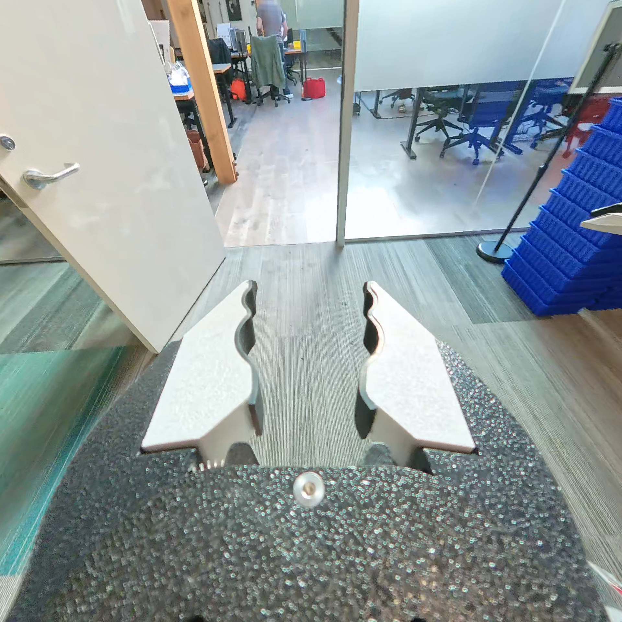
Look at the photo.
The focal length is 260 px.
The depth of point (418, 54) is 1.28m.
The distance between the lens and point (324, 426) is 1.15m.
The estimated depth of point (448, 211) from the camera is 2.32m.
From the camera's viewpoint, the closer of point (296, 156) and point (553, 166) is point (553, 166).
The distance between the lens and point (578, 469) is 1.00m.
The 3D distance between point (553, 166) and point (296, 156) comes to 2.68m.
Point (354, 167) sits 3.08m from the camera.
